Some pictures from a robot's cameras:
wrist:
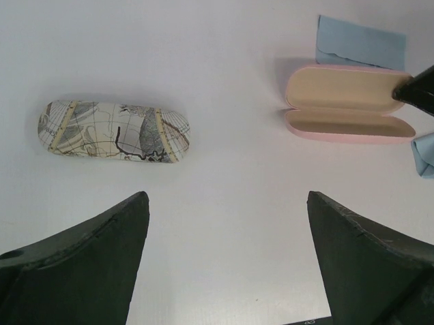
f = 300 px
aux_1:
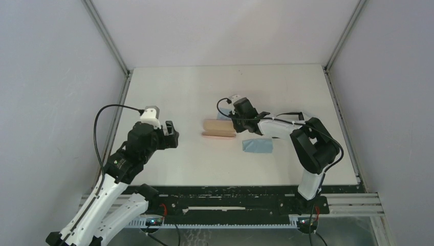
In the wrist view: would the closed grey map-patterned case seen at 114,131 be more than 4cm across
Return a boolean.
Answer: True
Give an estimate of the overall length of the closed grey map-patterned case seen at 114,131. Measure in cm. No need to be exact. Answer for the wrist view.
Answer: About 16cm, I think.
